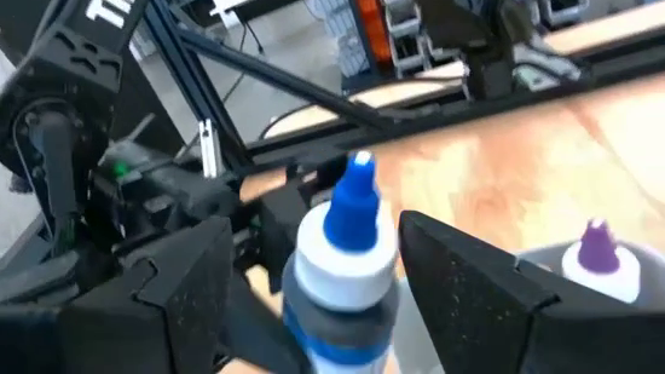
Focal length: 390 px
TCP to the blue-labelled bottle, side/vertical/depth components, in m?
Right: 0.006 m / down: 0.012 m / back: 0.012 m.
